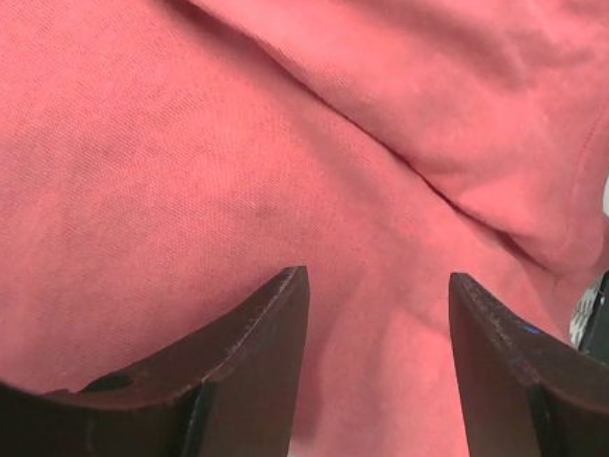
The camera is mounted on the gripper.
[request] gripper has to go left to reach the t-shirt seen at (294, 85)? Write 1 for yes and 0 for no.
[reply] 1
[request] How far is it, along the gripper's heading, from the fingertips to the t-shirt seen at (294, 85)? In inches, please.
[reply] roughly 1.5 in
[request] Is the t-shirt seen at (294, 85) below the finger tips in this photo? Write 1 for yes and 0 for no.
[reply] 0
